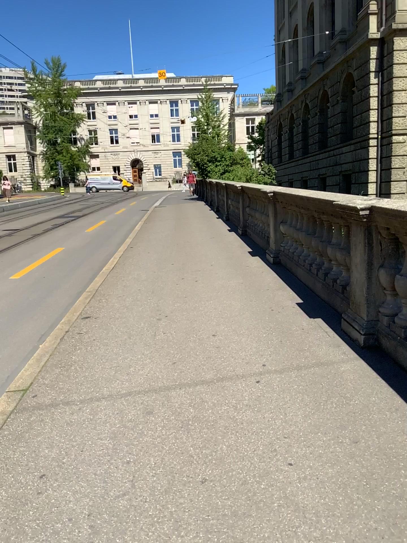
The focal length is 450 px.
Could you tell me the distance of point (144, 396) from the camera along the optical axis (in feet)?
9.50

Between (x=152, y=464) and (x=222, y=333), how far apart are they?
5.76ft

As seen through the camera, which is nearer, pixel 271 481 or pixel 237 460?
pixel 271 481

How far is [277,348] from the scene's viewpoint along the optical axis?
349 centimetres

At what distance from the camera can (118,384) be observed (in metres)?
3.10

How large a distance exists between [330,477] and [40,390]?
2000mm

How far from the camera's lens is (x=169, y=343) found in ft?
12.3

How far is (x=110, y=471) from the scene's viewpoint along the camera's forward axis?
2188 mm

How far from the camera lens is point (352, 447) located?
86.8 inches

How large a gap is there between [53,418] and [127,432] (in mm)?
529

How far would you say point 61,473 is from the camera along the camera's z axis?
220cm

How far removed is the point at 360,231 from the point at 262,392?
1.38 meters

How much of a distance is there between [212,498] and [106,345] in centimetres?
206

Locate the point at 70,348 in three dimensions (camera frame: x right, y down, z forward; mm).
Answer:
(-1137, 659, 3820)

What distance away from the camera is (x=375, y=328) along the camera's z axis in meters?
3.34

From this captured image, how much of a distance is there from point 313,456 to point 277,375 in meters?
0.88

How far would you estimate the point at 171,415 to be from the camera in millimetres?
2645

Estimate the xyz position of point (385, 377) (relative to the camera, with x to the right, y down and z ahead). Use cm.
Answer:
(114, 67, 283)

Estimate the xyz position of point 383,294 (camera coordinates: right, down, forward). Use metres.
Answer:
(1.27, 0.18, 3.21)
